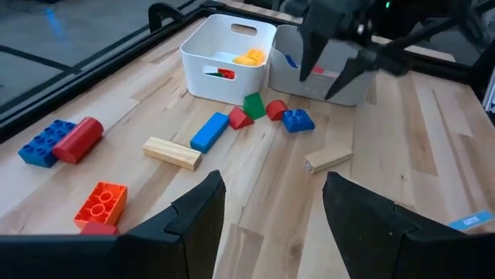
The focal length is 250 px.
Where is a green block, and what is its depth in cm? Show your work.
Location: (253, 108)
Edge pixels: (249, 95), (257, 118)
Size in pixels = √((257 - 249)² + (118 - 95)²) = 24 px
True size ≈ 4.0 cm
Distance from the camera = focal length · true size / size in pixels = 250 · 4.0 / 24 = 41.7 cm
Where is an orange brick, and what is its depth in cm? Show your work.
Location: (102, 208)
Edge pixels: (88, 197), (118, 217)
Size in pixels = √((118 - 88)² + (217 - 197)²) = 36 px
True size ≈ 3.9 cm
Distance from the camera = focal length · true size / size in pixels = 250 · 3.9 / 36 = 27.1 cm
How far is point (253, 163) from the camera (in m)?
0.353
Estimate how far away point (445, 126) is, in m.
0.474
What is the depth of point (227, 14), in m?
0.717
